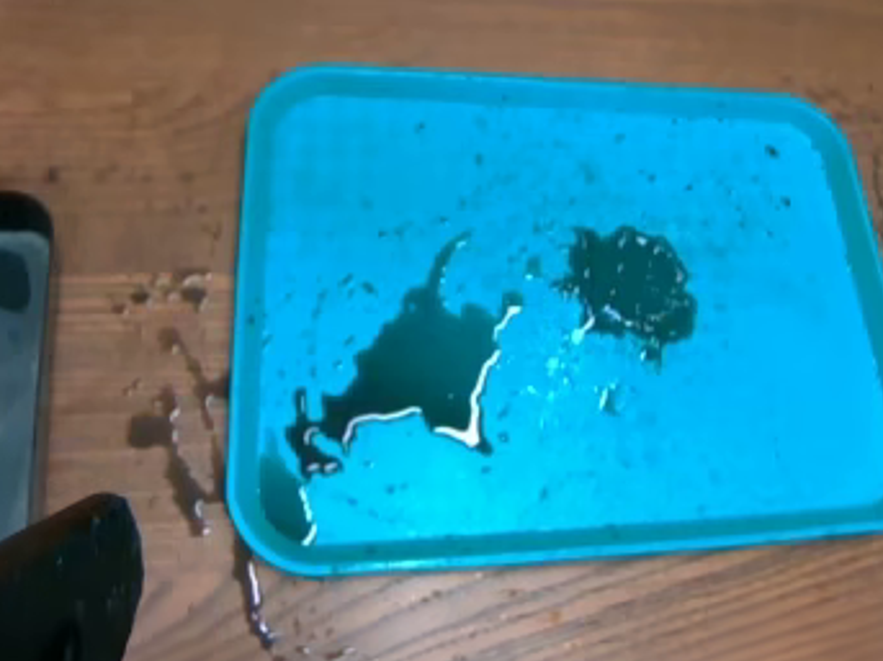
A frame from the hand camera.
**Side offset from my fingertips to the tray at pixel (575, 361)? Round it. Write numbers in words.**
right: two centimetres

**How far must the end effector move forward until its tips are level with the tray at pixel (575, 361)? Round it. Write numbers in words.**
thirty-five centimetres

